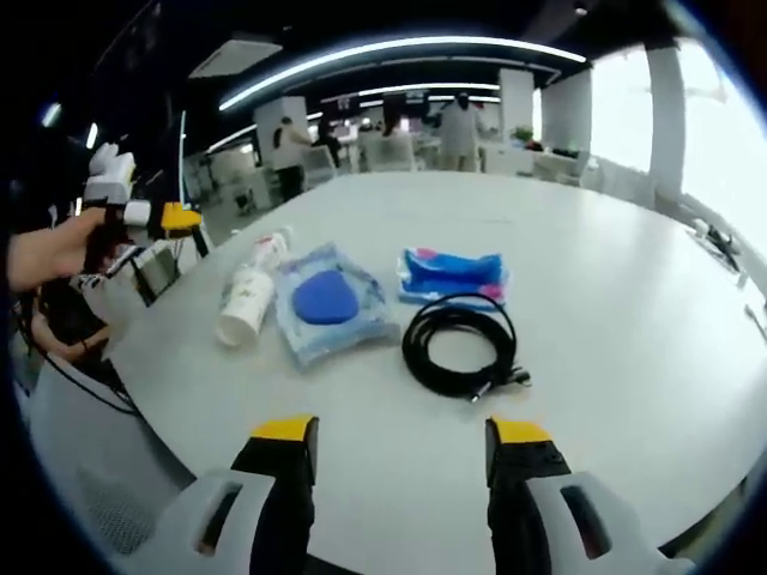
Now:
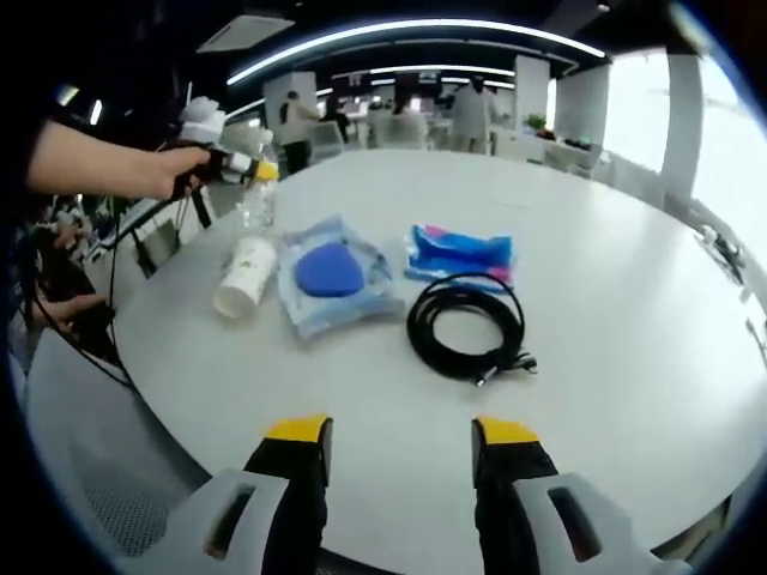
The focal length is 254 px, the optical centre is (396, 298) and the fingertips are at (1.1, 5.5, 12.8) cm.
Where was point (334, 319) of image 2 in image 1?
[333, 344]
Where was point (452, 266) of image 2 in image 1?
[444, 287]
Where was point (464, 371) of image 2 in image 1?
[458, 389]
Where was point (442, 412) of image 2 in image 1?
[438, 429]
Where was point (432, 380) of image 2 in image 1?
[427, 399]
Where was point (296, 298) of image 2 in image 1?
[295, 326]
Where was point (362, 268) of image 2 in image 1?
[357, 294]
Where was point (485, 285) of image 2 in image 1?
[477, 304]
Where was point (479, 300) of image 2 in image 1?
[472, 319]
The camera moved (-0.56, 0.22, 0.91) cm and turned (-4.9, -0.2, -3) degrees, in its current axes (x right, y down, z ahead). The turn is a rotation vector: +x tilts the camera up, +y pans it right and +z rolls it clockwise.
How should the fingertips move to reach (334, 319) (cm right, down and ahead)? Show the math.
In image 1: (333, 344)
Lens distortion: small
Without the rotation = (333, 344) rotated by (4.9, 0.2, 3) degrees = (333, 319)
Parallax in x = 333 − 334 = -1 px, too small to triangulate
Estimated depth ≈ 22.5 cm
Right of the camera = (x − centre x) × depth / focal length = (334 − 396) × 22.5 / 254 = -5.5 cm
Down from the camera = (y − centre y) × depth / focal length = (319 − 298) × 22.5 / 254 = 1.9 cm
From the fingertips = (right, down, depth) − fingertips = (-5.5, 1.9, 22.5) − (1.1, 5.5, 12.8) = (-6.6, -3.6, 9.7) cm
Between the fingers? no
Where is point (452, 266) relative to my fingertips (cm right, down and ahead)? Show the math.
In image 1: (444, 287)
Lens distortion: small
Without the rotation = (444, 287) rotated by (4.9, 0.2, 3) degrees = (446, 268)
Parallax in x = 446 − 452 = -6 px, too small to triangulate
Estimated depth ≈ 28.9 cm
Right of the camera = (x − centre x) × depth / focal length = (452 − 396) × 28.9 / 254 = 6.4 cm
Down from the camera = (y − centre y) × depth / focal length = (266 − 298) × 28.9 / 254 = -3.6 cm
From the fingertips = (right, down, depth) − fingertips = (6.4, -3.6, 28.9) − (1.1, 5.5, 12.8) = (5.3, -9.1, 16.1) cm
Between the fingers? no
